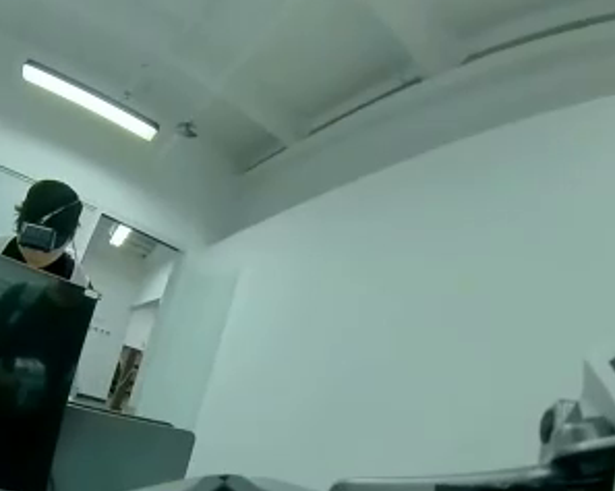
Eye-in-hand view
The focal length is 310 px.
In camera coordinates, the surface at (160, 137) has a depth of 313 cm.
A string stretched from the surface at (160, 137) to the surface at (23, 212) would measure 280 cm.
Relative to the camera, the surface at (110, 201) is deeper than the surface at (425, 367) by 149 cm.
The estimated depth of the surface at (477, 206) from the camera is 139 cm.
The front-to-back separation from the surface at (23, 212) back to the surface at (199, 307) is 206 cm.
Taking depth into account, the surface at (425, 367) and the surface at (61, 83) are 291 cm apart.
